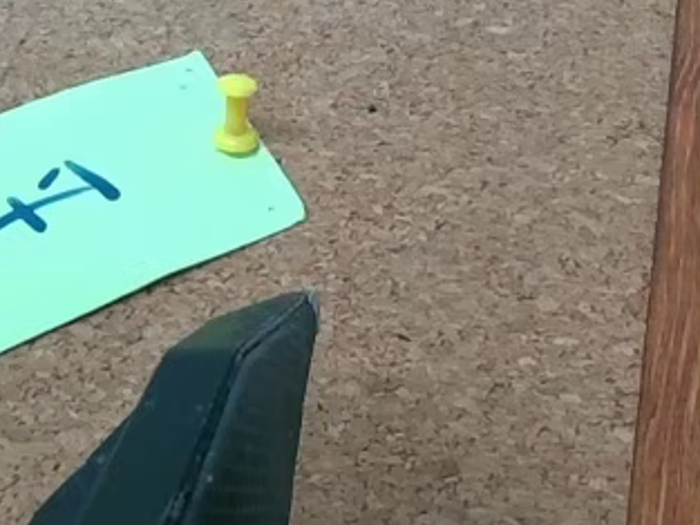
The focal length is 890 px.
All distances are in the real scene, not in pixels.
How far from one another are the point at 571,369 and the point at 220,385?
68 mm

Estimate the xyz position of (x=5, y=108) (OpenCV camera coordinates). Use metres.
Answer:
(-0.064, -0.029, 0.173)

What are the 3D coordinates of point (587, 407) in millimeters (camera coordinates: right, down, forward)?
(34, 21, 126)

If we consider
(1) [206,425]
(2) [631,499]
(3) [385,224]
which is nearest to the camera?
(1) [206,425]

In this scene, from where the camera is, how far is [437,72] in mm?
175

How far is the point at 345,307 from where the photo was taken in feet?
0.459

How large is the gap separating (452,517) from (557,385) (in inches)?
1.01

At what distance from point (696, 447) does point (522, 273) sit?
0.039 meters

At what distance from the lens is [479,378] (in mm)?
130

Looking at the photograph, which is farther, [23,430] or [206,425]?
[23,430]

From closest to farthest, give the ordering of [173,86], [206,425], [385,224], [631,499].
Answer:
[206,425]
[631,499]
[385,224]
[173,86]

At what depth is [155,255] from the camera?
14.8cm

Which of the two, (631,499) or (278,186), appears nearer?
(631,499)

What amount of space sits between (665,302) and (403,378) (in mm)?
43

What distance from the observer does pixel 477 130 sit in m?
0.164

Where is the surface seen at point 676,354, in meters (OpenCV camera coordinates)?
(0.049, 0.014, 0.129)

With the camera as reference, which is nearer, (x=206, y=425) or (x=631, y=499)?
(x=206, y=425)

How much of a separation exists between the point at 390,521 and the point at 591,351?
0.040 metres

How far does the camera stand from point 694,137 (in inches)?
6.22

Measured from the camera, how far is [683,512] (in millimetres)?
113

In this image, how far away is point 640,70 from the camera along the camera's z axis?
17.4 cm

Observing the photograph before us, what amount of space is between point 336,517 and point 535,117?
0.282ft

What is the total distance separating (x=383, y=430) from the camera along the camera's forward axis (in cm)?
12.6
